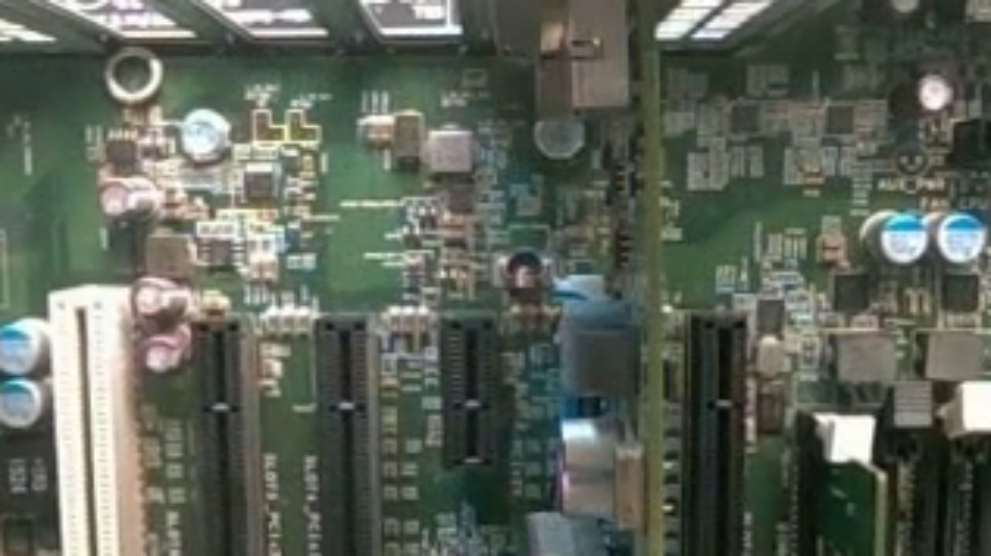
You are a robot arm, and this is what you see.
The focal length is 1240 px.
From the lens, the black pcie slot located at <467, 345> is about twenty centimetres away.
